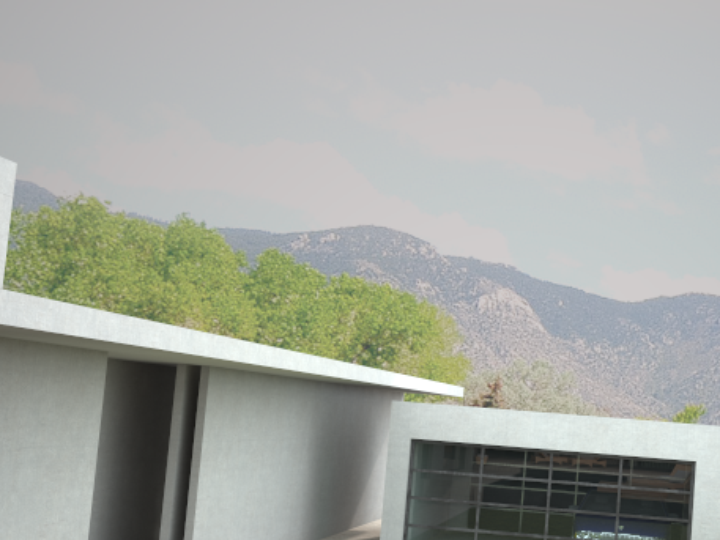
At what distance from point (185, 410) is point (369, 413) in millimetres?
11343

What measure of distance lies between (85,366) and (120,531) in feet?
20.0

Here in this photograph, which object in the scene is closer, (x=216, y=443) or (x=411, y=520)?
(x=216, y=443)

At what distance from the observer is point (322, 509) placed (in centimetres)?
2719

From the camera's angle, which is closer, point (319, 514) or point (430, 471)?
point (430, 471)

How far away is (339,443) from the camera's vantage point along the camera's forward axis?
2828cm

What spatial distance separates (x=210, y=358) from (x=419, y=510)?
10662mm

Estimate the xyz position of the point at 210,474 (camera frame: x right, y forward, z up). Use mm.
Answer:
(-2108, 20242, -2934)

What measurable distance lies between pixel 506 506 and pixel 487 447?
1.09 metres

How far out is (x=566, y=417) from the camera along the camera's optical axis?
24677 mm

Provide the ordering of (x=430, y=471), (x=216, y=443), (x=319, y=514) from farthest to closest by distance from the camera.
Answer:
1. (x=319, y=514)
2. (x=430, y=471)
3. (x=216, y=443)

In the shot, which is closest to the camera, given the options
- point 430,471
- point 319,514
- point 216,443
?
point 216,443

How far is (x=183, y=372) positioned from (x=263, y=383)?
283 centimetres

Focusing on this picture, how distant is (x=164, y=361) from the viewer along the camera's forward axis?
19.3 m

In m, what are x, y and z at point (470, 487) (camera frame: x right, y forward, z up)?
(2.00, 25.05, -3.93)

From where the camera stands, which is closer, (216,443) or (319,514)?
(216,443)

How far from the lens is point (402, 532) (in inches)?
987

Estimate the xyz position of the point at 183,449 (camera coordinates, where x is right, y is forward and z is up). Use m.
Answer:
(-2.47, 20.11, -2.55)

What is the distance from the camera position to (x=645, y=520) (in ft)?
79.8

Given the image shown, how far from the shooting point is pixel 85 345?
14388 mm

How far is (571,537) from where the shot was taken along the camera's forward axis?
24568 millimetres

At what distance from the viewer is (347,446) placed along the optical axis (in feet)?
95.2

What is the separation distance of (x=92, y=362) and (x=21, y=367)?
68.3 inches
